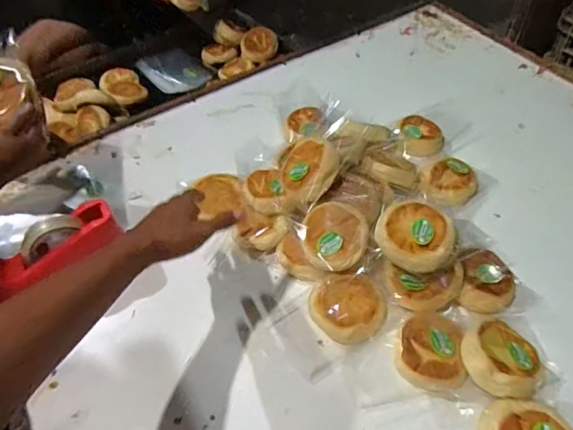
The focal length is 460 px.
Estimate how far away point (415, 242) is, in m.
0.605
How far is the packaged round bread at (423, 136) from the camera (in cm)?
88.6
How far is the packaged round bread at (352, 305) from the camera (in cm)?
63.6
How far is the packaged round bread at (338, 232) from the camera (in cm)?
65.9
